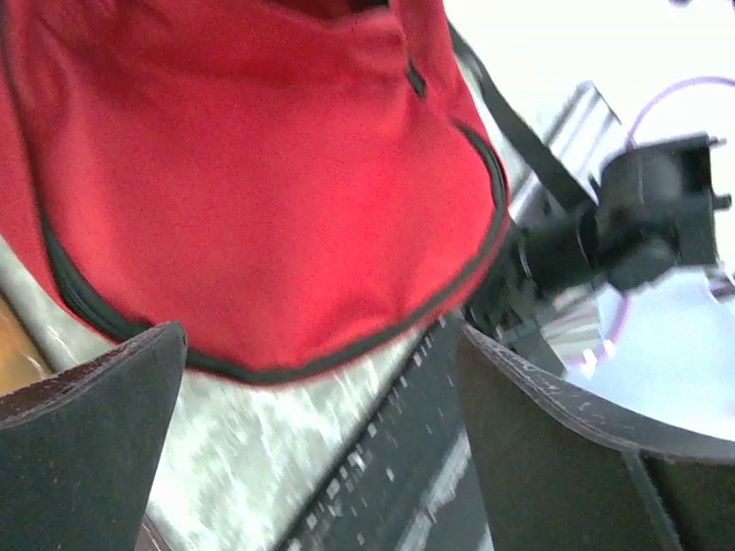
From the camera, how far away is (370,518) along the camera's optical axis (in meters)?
0.29

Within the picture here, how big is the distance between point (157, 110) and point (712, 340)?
0.66 meters

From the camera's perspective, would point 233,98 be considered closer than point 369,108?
Yes

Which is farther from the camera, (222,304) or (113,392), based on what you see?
(222,304)

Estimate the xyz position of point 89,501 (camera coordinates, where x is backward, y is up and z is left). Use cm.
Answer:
(-9.1, -4.3, 5.3)

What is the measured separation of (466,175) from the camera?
315 millimetres

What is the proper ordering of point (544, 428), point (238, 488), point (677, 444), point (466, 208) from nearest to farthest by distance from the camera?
point (677, 444), point (544, 428), point (238, 488), point (466, 208)

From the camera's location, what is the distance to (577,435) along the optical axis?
76 millimetres

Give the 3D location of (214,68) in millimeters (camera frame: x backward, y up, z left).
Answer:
(-266, 113, 84)

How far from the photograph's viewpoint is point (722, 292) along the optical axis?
25.61 inches

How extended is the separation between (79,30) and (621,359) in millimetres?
503

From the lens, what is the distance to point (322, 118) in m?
0.30

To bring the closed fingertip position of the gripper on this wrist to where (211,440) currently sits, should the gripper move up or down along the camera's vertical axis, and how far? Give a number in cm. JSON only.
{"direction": "down", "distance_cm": 6.8}

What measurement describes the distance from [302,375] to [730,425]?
1.847 ft

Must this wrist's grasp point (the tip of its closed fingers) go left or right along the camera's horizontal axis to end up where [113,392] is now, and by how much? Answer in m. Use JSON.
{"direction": "left", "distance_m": 0.038}

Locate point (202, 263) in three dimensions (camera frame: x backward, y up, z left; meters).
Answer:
(-0.249, 0.006, 0.085)

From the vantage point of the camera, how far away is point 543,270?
1.323 ft

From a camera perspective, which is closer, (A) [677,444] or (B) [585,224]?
(A) [677,444]

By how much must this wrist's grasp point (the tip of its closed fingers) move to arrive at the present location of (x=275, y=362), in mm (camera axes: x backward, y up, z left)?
(-110, -27, 34)

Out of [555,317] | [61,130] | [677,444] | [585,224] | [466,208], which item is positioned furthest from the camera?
[555,317]

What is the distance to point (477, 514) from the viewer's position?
33.5cm

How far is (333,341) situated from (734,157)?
0.870 feet

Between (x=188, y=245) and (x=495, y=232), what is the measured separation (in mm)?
185

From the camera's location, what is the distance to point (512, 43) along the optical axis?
0.53m

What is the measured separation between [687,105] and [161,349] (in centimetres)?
62.6

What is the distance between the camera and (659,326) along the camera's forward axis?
55.0 centimetres

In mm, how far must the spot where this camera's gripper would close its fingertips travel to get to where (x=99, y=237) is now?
135
